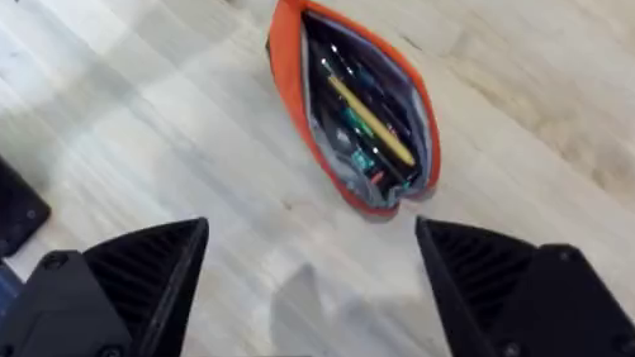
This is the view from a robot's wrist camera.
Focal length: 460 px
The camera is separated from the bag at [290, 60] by 0.400 m.
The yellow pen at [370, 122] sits 0.426 m from the camera.
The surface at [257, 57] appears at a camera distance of 0.490 m.
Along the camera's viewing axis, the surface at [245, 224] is 0.459 m out.
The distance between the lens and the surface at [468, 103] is 0.466 m.
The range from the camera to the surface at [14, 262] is 0.470 m.
